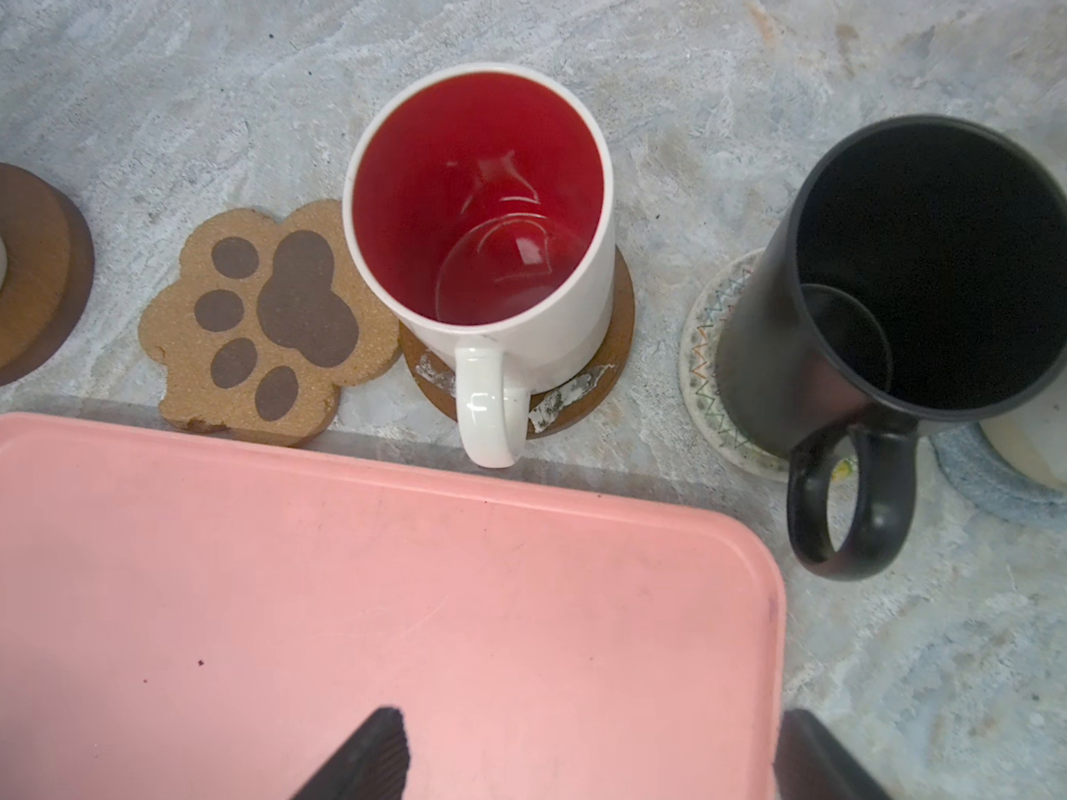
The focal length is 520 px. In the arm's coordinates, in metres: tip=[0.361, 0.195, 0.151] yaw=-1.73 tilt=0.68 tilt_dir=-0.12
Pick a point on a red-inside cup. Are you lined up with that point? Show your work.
Red-inside cup: at (483, 213)
Going straight down, the gripper lands at: (611, 637)
Offset right in the picture ≈ -0.054 m
Offset up in the picture ≈ 0.166 m
Picture right, in the arm's axes = (cos(yaw), sin(yaw)) = (cos(-1.73), sin(-1.73)) = (-0.159, -0.987)
Picture up, in the arm's axes = (-sin(yaw), cos(yaw)) = (0.987, -0.159)
Move = offset right × picture right + offset up × picture up = -0.054 × (-0.159, -0.987) + 0.166 × (0.987, -0.159) = (0.172, 0.027) m
Target = tip + move = (0.361, 0.195) + (0.172, 0.027) = (0.533, 0.222) m
Distance to move = √(0.172² + 0.027²) = 0.174 m
Lined up (within 0.02 m)? 0.174 ≥ 0.02, so no
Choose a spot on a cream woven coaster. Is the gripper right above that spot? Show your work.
Cream woven coaster: at (702, 354)
Going straight down, the gripper lands at: (611, 637)
Offset right in the picture ≈ 0.042 m
Offset up in the picture ≈ 0.118 m
Picture right, in the arm's axes = (cos(yaw), sin(yaw)) = (cos(-1.73), sin(-1.73)) = (-0.159, -0.987)
Picture up, in the arm's axes = (-sin(yaw), cos(yaw)) = (0.987, -0.159)
Move = offset right × picture right + offset up × picture up = 0.042 × (-0.159, -0.987) + 0.118 × (0.987, -0.159) = (0.110, -0.060) m
Target = tip + move = (0.361, 0.195) + (0.110, -0.060) = (0.471, 0.135) m
Distance to move = √(0.110² + (-0.060)²) = 0.125 m
Lined up (within 0.02 m)? 0.125 ≥ 0.02, so no
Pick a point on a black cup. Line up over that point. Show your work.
Black cup: at (926, 280)
Going straight down, the gripper lands at: (611, 637)
Offset right in the picture ≈ 0.119 m
Offset up in the picture ≈ 0.128 m
Picture right, in the arm's axes = (cos(yaw), sin(yaw)) = (cos(-1.73), sin(-1.73)) = (-0.159, -0.987)
Picture up, in the arm's axes = (-sin(yaw), cos(yaw)) = (0.987, -0.159)
Move = offset right × picture right + offset up × picture up = 0.119 × (-0.159, -0.987) + 0.128 × (0.987, -0.159) = (0.107, -0.138) m
Target = tip + move = (0.361, 0.195) + (0.107, -0.138) = (0.468, 0.057) m
Distance to move = √(0.107² + (-0.138)²) = 0.175 m
Already lined up (within 0.02 m)? 0.175 ≥ 0.02, so no
